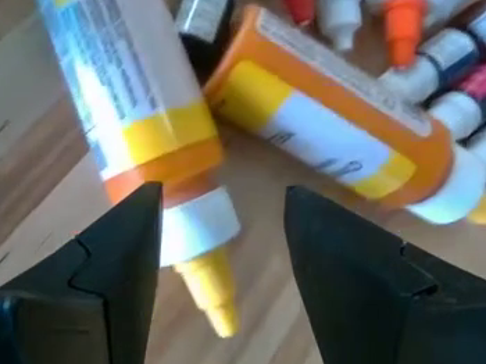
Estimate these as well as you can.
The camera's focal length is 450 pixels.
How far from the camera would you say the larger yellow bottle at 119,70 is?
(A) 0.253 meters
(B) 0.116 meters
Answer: B
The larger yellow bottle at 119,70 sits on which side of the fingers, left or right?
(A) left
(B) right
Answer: A
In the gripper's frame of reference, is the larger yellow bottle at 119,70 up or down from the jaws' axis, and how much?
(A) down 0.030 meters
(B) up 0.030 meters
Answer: B
